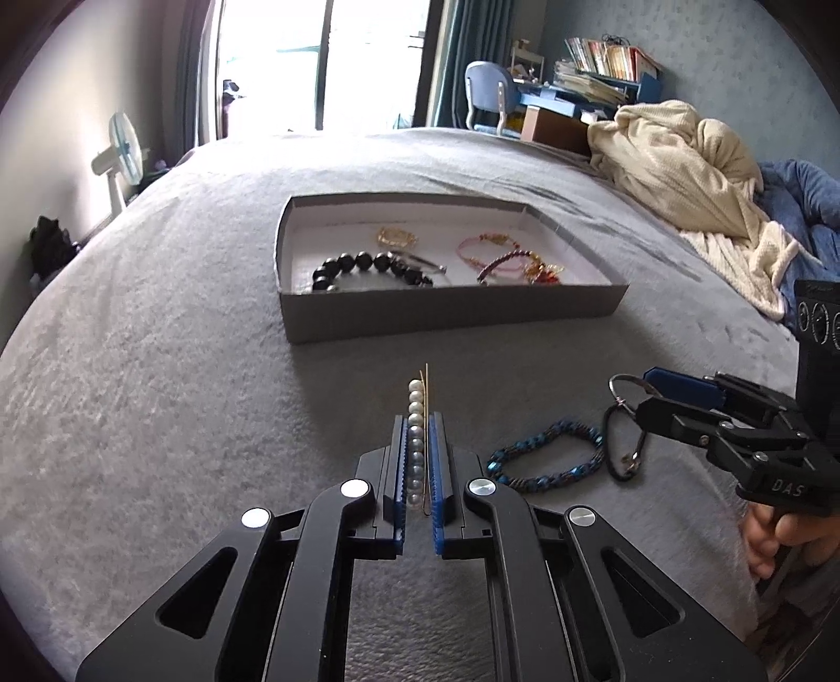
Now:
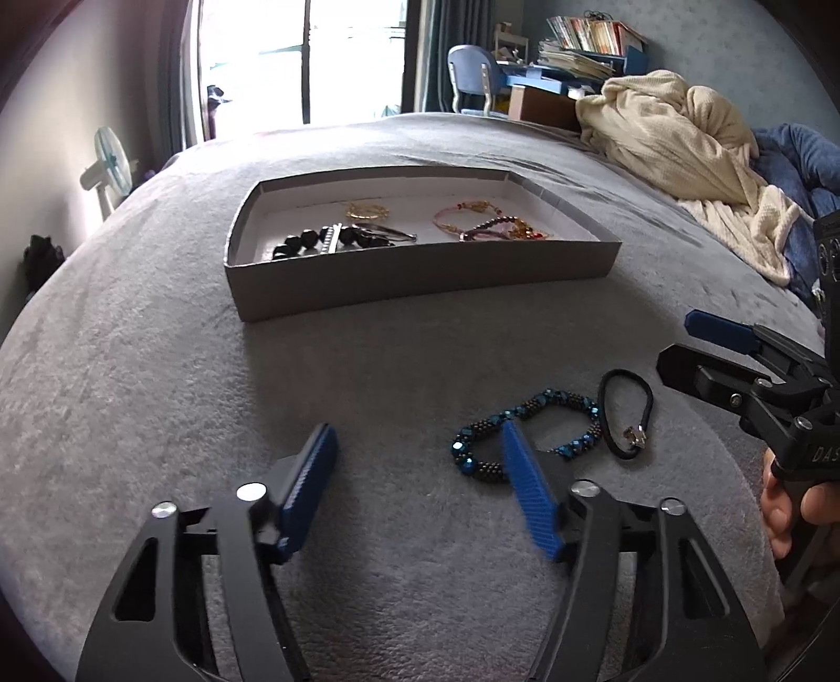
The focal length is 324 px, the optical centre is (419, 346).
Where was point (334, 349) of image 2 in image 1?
[380, 375]
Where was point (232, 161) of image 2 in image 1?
[251, 165]
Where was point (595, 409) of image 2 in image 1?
[599, 438]
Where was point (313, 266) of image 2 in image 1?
[363, 300]
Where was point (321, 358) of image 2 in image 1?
[369, 383]
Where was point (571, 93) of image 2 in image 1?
[584, 117]
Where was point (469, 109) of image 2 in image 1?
[482, 125]
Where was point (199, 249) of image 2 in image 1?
[230, 259]
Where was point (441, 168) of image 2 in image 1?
[465, 198]
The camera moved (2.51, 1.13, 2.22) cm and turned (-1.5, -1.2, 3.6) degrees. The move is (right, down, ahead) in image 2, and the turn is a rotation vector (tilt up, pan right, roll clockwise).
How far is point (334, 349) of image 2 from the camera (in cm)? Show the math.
In image 1: (380, 375)
Lens distortion: small
Corrected for the turn = (380, 375) rotated by (1.5, 1.2, -3.6) degrees = (389, 369)
Parallax in x = 389 - 334 = 55 px
Pixels from centre = 389 - 419 = -30 px
Depth = (focal length * move right - pixels from centre * move ahead) / parallax = (324 * 2.51 - (-30) * 2.22) / 55 = (813.24 - (-66.6)) / 55 = 879.84 / 55 = 16.0 cm
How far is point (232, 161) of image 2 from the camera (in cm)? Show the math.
In image 1: (251, 165)
Lens distortion: too large to triangulate
Estimated depth: about 48.1 cm
